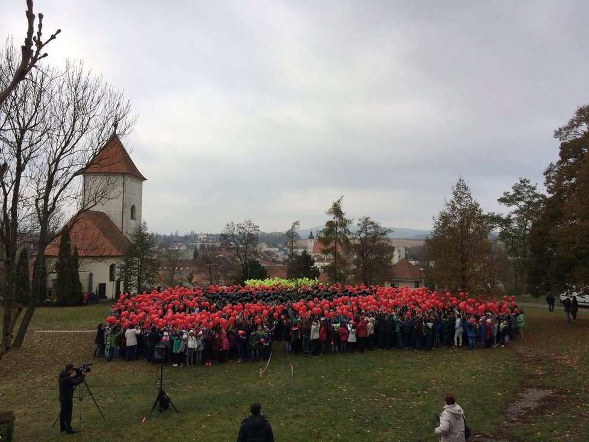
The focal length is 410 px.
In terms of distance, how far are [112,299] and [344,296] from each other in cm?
2978

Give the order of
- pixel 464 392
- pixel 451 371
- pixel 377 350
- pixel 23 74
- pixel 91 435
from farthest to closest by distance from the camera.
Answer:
1. pixel 377 350
2. pixel 451 371
3. pixel 464 392
4. pixel 91 435
5. pixel 23 74

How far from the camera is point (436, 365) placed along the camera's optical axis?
14430 millimetres

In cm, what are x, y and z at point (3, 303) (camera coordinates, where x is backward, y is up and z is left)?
(-1466, -293, 1032)

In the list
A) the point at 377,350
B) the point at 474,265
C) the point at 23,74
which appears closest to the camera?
the point at 23,74

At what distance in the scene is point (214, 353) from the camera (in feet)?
51.1

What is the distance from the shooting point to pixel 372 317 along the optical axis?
17344 mm

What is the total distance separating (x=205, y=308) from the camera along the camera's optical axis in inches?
807

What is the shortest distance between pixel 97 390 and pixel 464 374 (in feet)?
37.0

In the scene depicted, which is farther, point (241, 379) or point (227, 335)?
point (227, 335)

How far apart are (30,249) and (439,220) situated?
78.2 ft

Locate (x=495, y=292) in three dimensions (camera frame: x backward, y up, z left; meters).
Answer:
(-21.00, -3.65, -10.20)

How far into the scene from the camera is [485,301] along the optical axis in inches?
789

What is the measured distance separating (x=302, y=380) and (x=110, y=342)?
8.13 meters

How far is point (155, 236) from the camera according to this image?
138 feet

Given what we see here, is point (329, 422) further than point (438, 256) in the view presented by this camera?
No

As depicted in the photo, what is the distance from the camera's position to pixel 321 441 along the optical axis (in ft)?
28.3

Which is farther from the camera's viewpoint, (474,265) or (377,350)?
(474,265)

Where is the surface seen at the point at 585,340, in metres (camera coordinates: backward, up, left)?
(-17.64, -5.10, -12.39)

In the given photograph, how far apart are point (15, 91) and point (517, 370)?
59.5 feet

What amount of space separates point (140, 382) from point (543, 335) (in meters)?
17.8

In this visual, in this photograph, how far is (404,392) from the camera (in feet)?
38.1

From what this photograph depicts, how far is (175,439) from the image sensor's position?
874 centimetres
